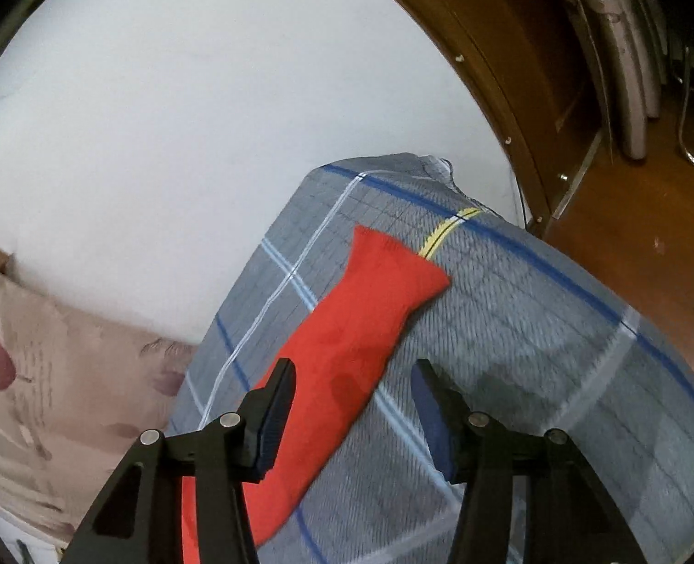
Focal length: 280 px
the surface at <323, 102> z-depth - 242 millimeters
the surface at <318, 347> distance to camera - 146 millimeters
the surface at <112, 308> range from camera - 241 millimeters
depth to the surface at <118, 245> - 218 millimeters
